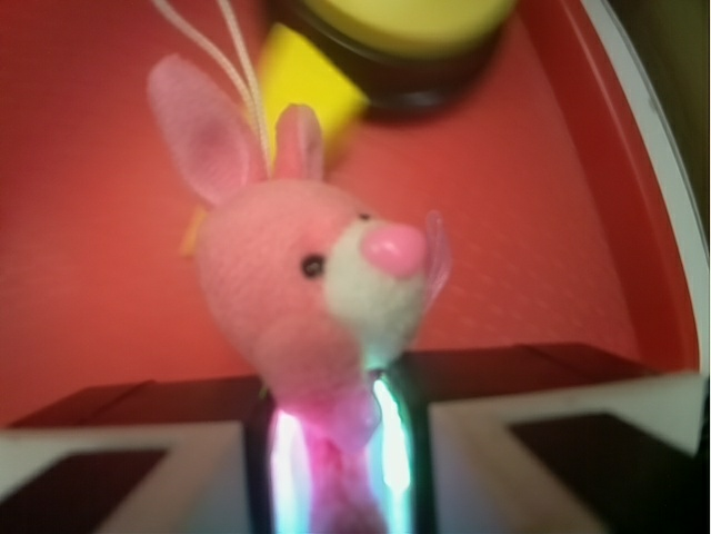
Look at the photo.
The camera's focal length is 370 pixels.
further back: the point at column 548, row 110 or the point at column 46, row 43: the point at column 548, row 110
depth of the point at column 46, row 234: 11.5 cm
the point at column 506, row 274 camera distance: 13.6 cm
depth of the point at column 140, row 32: 12.0 cm
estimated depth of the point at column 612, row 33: 15.0 cm
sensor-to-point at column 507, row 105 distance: 13.9 cm
